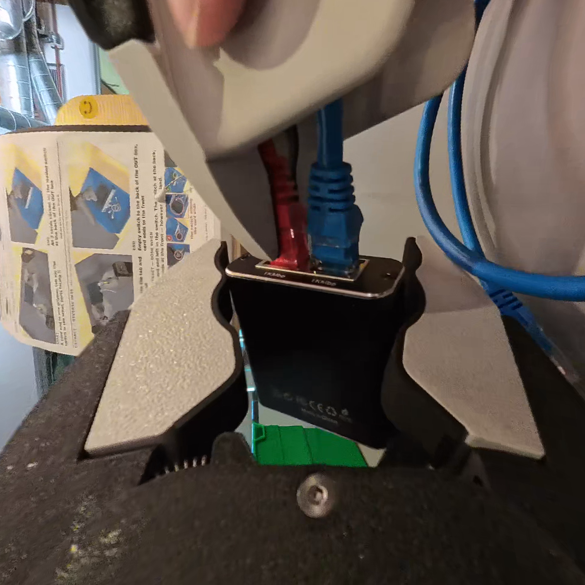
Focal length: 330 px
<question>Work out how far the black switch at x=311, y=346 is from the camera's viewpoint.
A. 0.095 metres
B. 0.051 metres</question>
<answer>A. 0.095 metres</answer>
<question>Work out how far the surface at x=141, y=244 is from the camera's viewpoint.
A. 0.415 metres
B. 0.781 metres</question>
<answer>A. 0.415 metres</answer>
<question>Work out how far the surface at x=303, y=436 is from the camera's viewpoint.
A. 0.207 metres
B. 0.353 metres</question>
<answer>B. 0.353 metres</answer>
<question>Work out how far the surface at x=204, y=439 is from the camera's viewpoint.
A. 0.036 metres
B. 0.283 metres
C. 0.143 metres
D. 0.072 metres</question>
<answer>D. 0.072 metres</answer>
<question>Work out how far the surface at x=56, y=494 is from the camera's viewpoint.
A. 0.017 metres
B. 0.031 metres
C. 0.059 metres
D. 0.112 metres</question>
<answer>C. 0.059 metres</answer>
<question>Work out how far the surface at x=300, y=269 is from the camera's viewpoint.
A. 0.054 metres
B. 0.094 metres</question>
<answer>B. 0.094 metres</answer>
